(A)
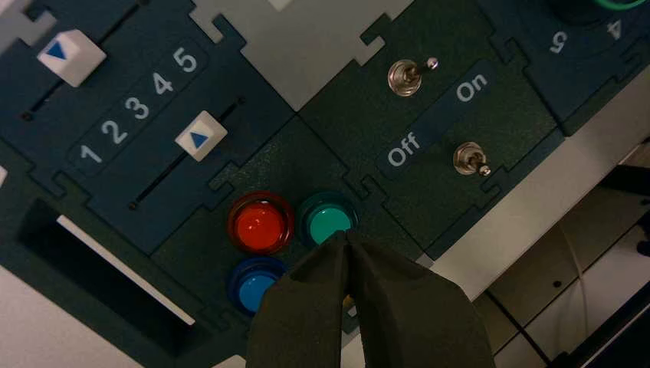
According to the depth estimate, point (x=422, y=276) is 89mm from the camera.
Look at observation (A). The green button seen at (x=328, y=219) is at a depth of 159mm.
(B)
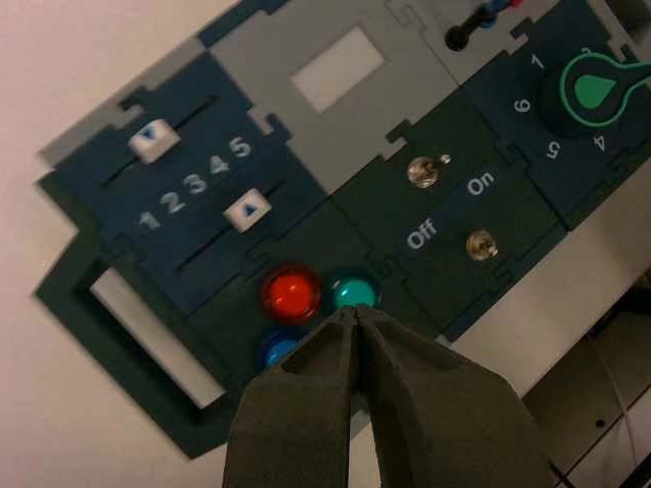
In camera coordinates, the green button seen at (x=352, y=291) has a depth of 231mm.
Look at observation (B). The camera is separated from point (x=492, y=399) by 78mm.
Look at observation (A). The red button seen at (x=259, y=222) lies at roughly 154mm from the camera.
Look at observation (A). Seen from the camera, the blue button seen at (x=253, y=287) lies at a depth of 162mm.
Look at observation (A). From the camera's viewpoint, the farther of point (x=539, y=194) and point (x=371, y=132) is point (x=539, y=194).
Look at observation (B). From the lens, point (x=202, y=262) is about 229mm away.
